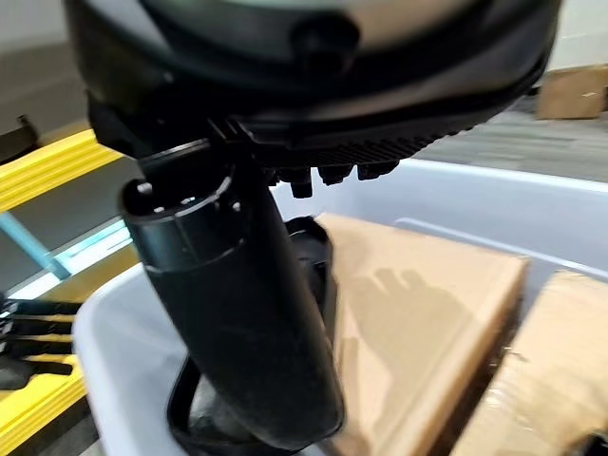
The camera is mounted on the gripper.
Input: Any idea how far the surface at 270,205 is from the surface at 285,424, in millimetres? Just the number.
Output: 65
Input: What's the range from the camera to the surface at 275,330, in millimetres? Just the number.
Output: 69
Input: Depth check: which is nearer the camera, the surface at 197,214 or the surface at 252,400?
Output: surface at 197,214
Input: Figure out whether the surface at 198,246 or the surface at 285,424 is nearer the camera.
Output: surface at 198,246
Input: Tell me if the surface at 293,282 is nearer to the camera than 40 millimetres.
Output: no
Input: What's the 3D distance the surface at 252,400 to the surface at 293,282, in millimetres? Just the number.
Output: 35
